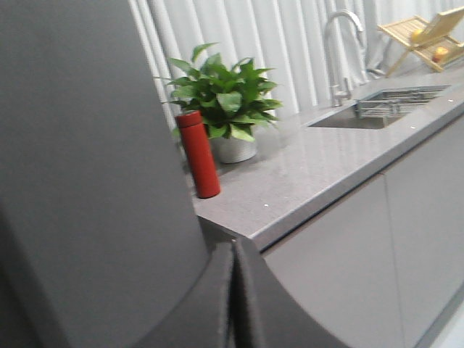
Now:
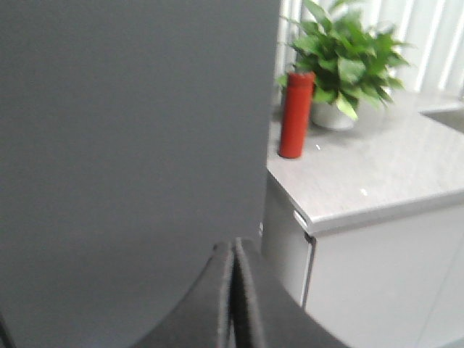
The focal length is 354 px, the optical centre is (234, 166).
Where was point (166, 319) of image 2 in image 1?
on the gripper
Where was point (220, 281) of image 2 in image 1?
on the gripper
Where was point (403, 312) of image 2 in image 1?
out of view
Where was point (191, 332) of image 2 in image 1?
on the gripper
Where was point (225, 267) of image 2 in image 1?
on the gripper
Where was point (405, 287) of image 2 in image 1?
out of view
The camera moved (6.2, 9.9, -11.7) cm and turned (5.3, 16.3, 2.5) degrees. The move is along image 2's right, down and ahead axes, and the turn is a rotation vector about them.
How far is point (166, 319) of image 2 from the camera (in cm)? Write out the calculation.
Same point in image 1: it moves with the camera, so can't triangulate
Estimated depth ≈ 7.2 cm
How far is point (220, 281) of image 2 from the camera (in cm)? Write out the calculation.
Same point in image 1: it moves with the camera, so can't triangulate
Estimated depth ≈ 8.7 cm
